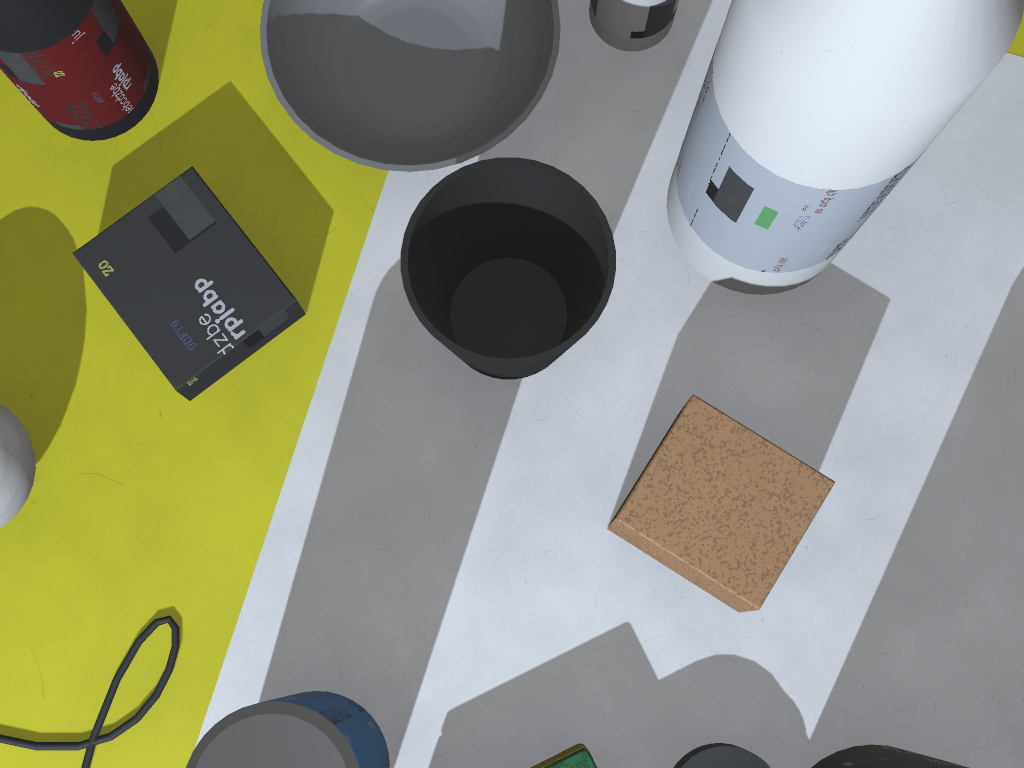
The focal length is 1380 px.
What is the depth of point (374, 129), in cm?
66.5
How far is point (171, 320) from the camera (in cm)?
62.6
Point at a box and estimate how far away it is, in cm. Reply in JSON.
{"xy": [721, 506], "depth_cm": 58.5}
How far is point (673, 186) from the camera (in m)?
0.637
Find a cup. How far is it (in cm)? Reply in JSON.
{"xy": [508, 264], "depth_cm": 65.6}
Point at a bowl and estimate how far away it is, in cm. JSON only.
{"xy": [409, 74], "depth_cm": 67.3}
